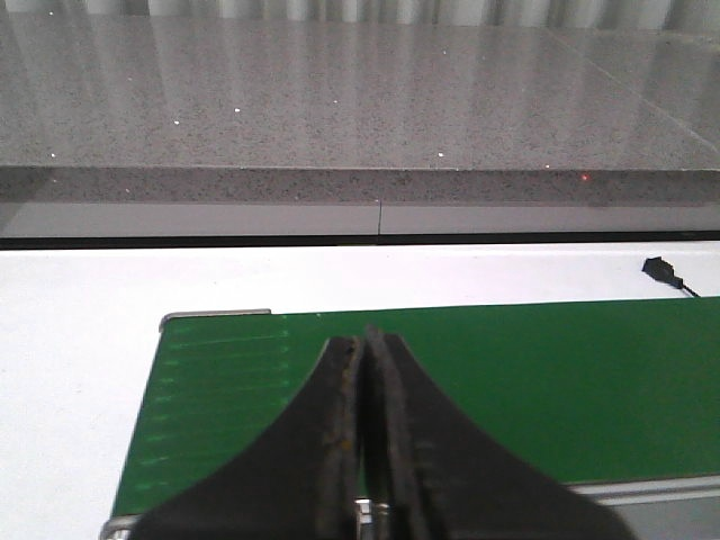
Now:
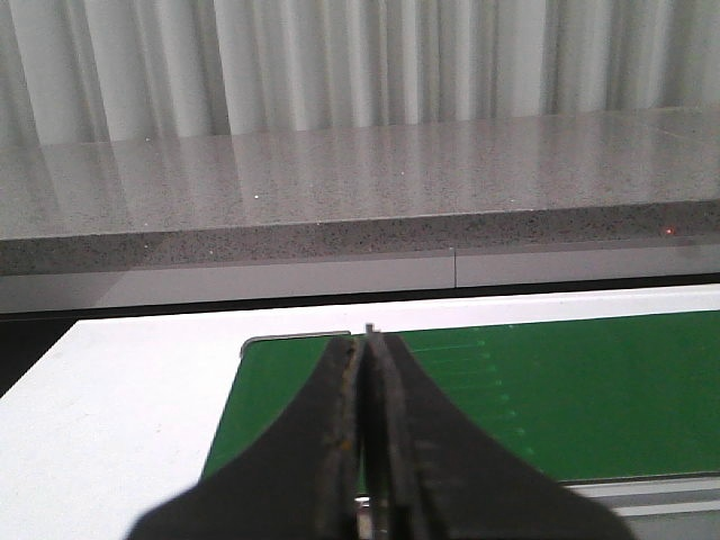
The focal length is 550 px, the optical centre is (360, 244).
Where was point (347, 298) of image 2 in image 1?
[271, 240]
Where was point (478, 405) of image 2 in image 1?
hidden
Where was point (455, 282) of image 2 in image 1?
[378, 230]
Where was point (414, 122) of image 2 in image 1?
[353, 19]
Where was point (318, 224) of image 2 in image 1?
[244, 169]
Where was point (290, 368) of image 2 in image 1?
[210, 352]
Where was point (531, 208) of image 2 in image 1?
[457, 167]
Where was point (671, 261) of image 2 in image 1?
[578, 221]
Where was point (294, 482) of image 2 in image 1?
on the gripper
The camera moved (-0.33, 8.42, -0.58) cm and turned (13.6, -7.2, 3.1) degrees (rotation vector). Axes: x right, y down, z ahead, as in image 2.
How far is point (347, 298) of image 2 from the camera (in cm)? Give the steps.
Same point in image 1: (271, 240)
Lens distortion: small
Without the rotation = (271, 240) rotated by (-13.6, 7.2, -3.1) degrees = (343, 375)
Parallax in y = 375 - 298 = 77 px
Pixels from centre = 375 - 244 = 131 px
Depth = (focal length · move down - pixels from centre · move ahead) / parallax = (550 · 8.42 - 131 · (-0.58)) / 77 = (4631 - (-75.98)) / 77 = 4706.98 / 77 = 61.1 cm
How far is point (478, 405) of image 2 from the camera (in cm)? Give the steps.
Same point in image 1: hidden, so can't triangulate
Estimated depth ≈ 31.8 cm
